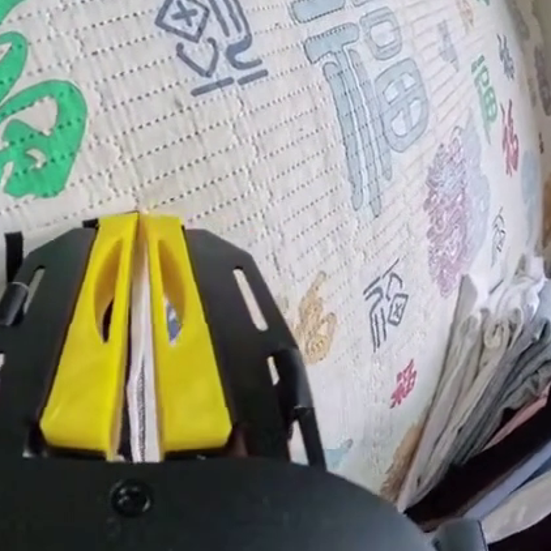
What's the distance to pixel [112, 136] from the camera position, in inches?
5.2 inches

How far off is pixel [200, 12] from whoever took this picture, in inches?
5.6 inches

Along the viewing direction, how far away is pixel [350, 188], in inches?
9.1 inches

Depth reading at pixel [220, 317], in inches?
3.5 inches

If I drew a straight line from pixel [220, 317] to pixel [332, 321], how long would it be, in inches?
6.6 inches

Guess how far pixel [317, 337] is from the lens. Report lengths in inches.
9.5 inches

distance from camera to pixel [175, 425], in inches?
2.6 inches

